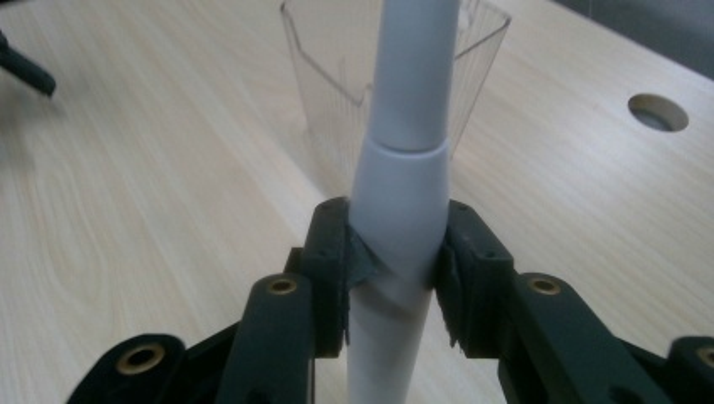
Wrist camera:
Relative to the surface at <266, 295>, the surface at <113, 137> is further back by 0.246 m.
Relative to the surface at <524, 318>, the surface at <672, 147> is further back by 0.240 m.
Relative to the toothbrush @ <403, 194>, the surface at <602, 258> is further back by 0.169 m.
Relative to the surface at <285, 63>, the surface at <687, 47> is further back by 1.009 m.
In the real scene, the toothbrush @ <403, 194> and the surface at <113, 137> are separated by 0.324 m, point to point.
